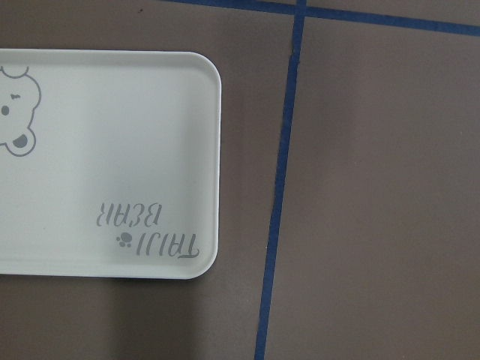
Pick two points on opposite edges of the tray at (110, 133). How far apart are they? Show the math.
Real size ≈ 22.6 cm
Edge pixels: (106, 276), (110, 51)
Size in the image = √((110 − 106)² + (276 − 51)²) = 225 px
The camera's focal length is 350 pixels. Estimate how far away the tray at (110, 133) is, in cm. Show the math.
Distance = focal length × real size / size in the image = 350 × 22.6 / 225 = 35.2 cm
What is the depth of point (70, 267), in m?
0.352
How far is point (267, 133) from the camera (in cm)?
35.1
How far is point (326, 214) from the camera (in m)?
0.354
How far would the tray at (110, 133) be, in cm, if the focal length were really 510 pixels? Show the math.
Distance = focal length × real size / size in the image = 510 × 22.6 / 225 = 51.2 cm
